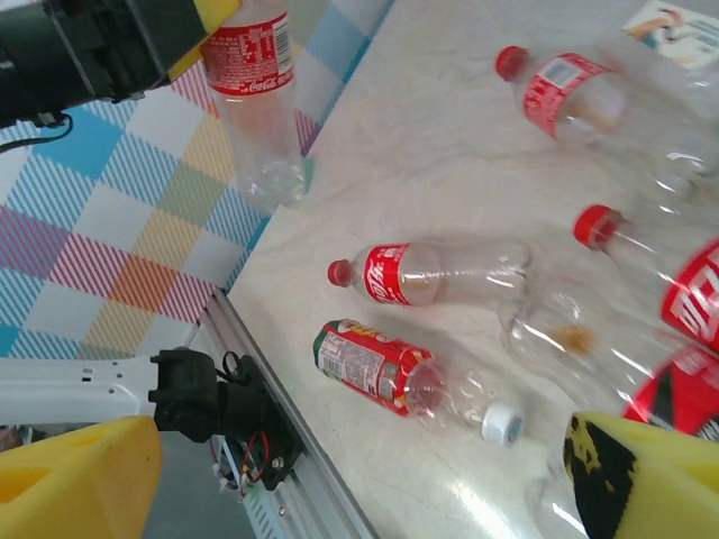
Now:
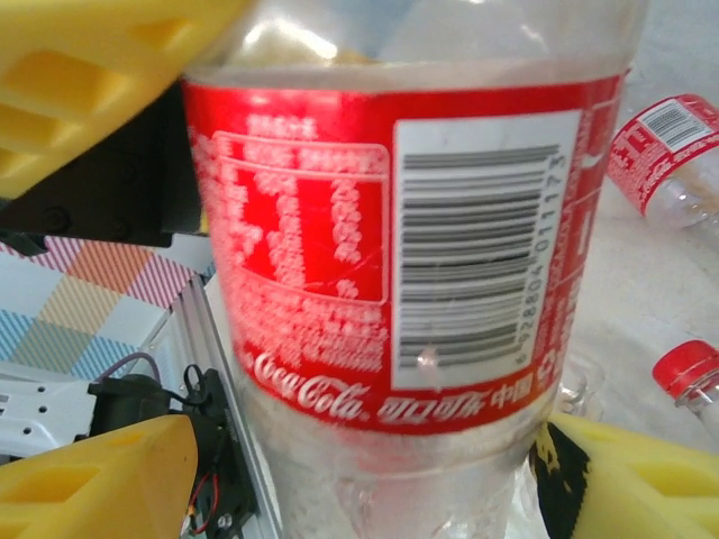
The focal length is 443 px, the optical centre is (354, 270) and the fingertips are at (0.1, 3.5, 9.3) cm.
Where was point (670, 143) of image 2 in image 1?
[561, 85]
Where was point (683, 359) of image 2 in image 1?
[589, 218]
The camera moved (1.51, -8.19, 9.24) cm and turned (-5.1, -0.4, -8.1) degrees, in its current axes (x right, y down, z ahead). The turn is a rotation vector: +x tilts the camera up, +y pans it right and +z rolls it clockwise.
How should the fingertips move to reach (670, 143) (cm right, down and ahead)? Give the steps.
Same point in image 1: (561, 85)
Lens distortion: small
Without the rotation = (561, 85) rotated by (5.1, 0.4, 8.1) degrees = (601, 69)
Disparity in y = 69 - 143 = -74 px
Pixels from centre = 69 - 270 = -201 px
Depth = (focal length × move down - pixels from centre × move ahead) / disparity = (443 × (-8.19) - (-201) × 9.24) / (-74) = (-3628.17 - (-1857.24)) / (-74) = -1770.93 / (-74) = 23.9 cm
Right of the camera ≈ 17.3 cm
Down from the camera ≈ -7.0 cm
Offset = (right, down, depth) - fingertips = (17.3, -7.0, 23.9) - (0.1, 3.5, 9.3) = (17.2, -10.5, 14.6) cm
Between the fingers? no
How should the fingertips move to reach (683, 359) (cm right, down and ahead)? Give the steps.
Same point in image 1: (589, 218)
Lens distortion: small
Without the rotation = (589, 218) rotated by (5.1, 0.4, 8.1) degrees = (604, 212)
Disparity in y = 212 - 359 = -147 px
Pixels from centre = 212 - 270 = -58 px
Depth = (focal length × move down - pixels from centre × move ahead) / disparity = (443 × (-8.19) - (-58) × 9.24) / (-147) = (-3628.17 - (-535.92)) / (-147) = -3092.25 / (-147) = 21.0 cm
Right of the camera ≈ 15.8 cm
Down from the camera ≈ 4.3 cm
Offset = (right, down, depth) - fingertips = (15.8, 4.3, 21.0) - (0.1, 3.5, 9.3) = (15.7, 0.8, 11.7) cm
Between the fingers? no
